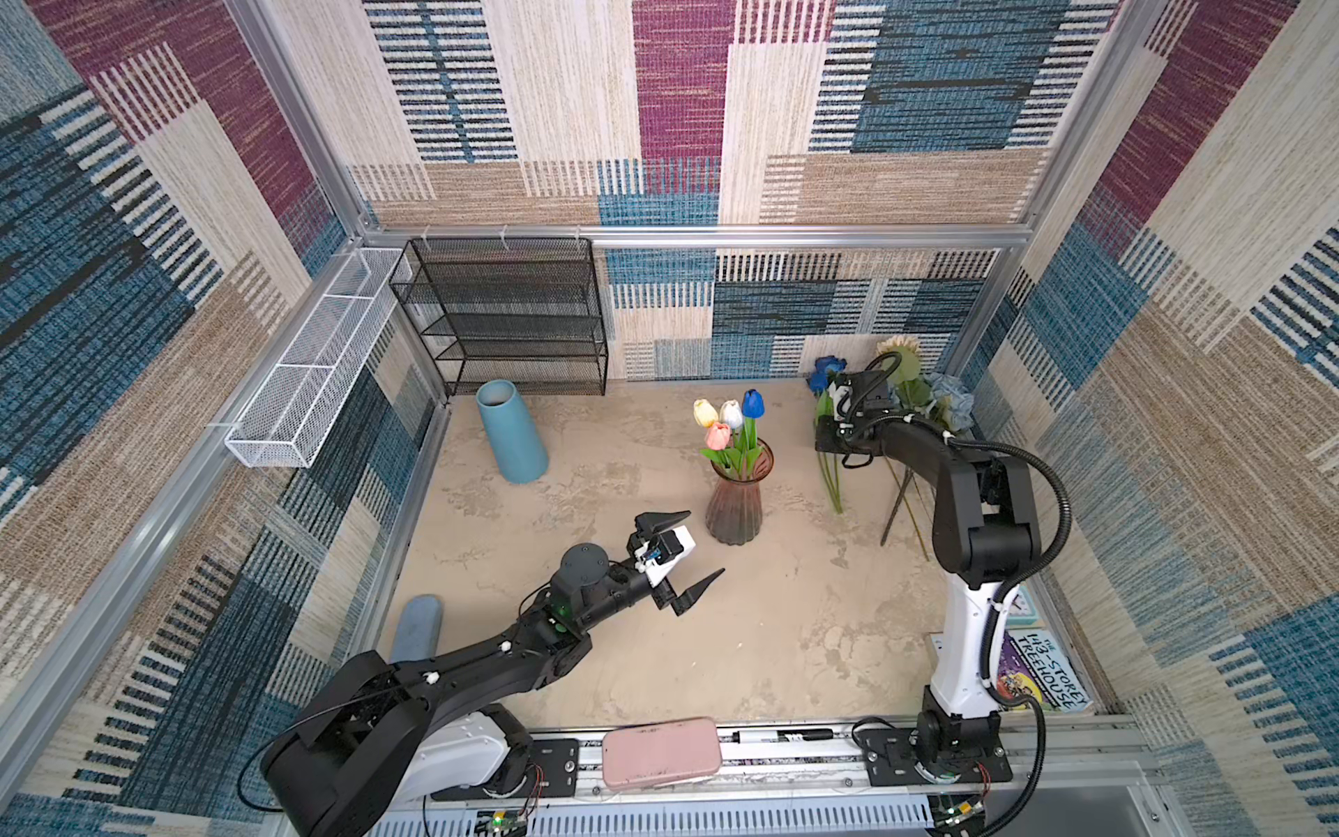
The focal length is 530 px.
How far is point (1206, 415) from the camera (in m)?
0.668
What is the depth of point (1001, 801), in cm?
72.3
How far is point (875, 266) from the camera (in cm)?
107.0
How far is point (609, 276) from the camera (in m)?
1.066
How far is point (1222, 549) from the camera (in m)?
0.651
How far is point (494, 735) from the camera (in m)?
0.622
